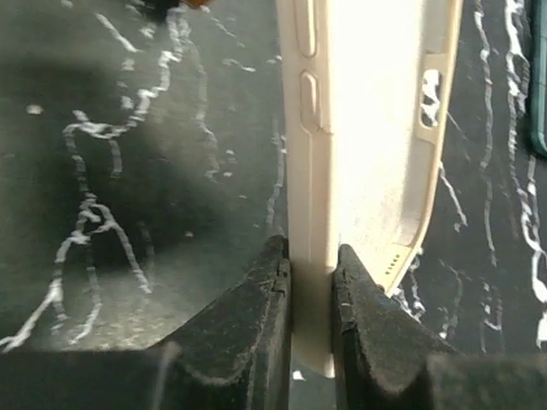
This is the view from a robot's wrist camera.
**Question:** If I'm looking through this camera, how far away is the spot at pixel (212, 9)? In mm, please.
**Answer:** 229 mm

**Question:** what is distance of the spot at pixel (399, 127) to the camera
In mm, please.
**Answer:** 159 mm

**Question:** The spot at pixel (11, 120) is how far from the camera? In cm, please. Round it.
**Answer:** 19 cm

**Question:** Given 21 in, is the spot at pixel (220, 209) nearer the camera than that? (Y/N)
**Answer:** Y

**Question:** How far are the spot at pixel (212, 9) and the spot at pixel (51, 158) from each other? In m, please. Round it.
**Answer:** 0.09 m

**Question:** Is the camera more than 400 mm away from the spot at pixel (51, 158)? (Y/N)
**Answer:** N

